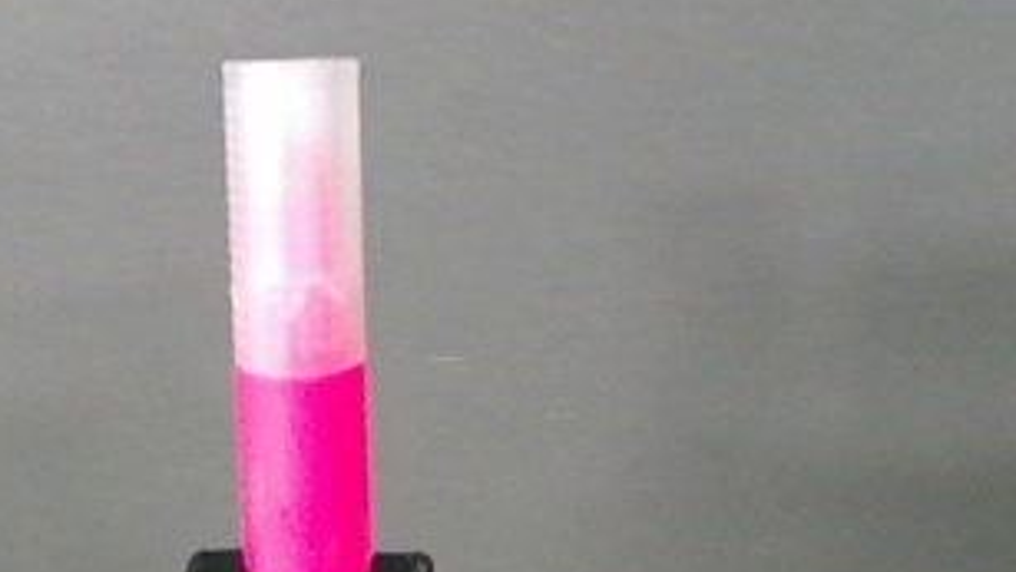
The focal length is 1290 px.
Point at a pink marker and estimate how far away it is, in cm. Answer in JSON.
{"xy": [292, 117], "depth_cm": 13.4}
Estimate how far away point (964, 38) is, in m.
0.30
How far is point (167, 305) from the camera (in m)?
0.36
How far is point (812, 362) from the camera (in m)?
0.32
